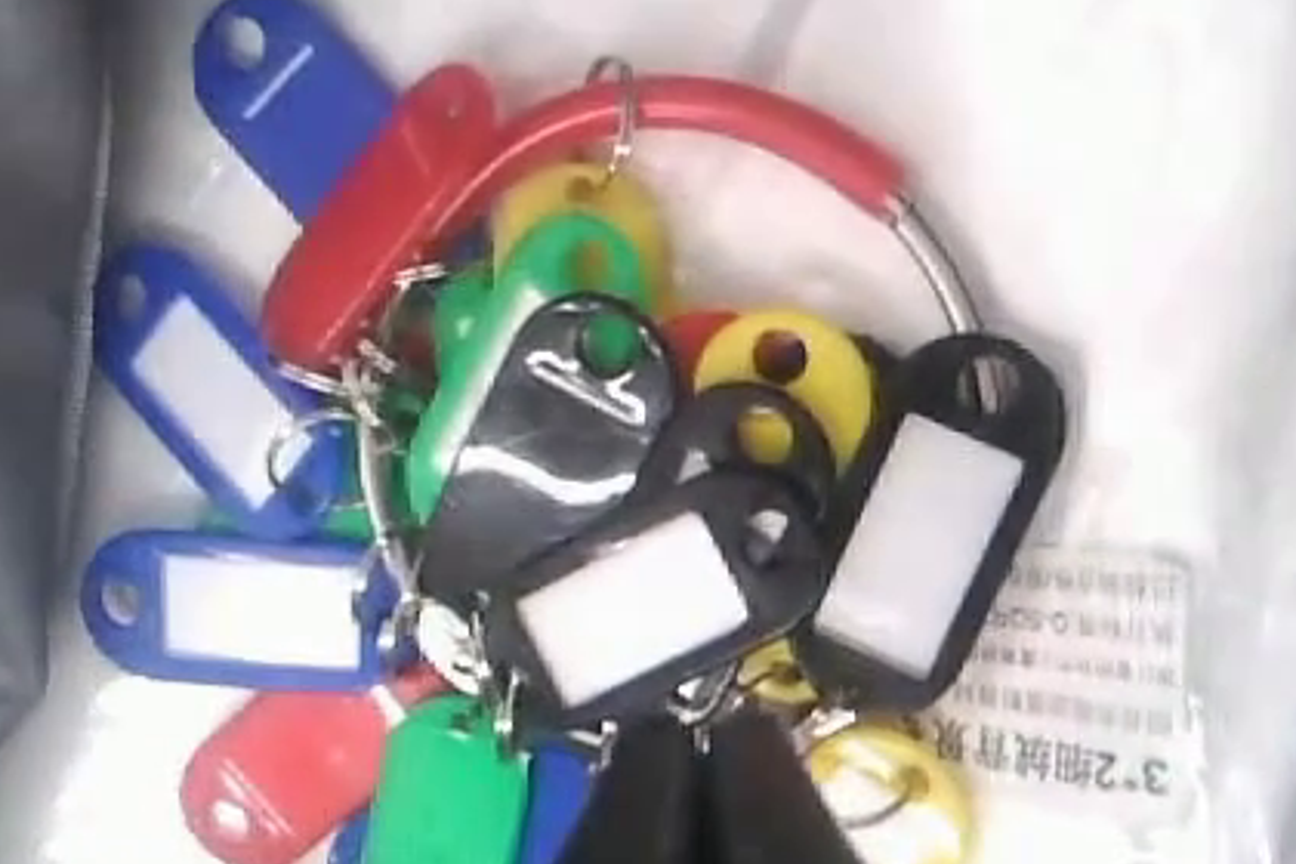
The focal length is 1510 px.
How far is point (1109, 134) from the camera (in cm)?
17.8
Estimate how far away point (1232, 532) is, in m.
0.176
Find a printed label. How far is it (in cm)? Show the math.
Pixel: (1069, 702)
Opposite edges: (1048, 795), (1097, 550)
Size in pixels = sqrt((1097 - 1048)**2 + (795 - 550)**2) = 250 px
Actual size ~ 3.0 cm
Distance from the camera = focal length * actual size / size in pixels = 1510 * 3.0 / 250 = 18.1 cm
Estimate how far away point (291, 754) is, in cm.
21.6
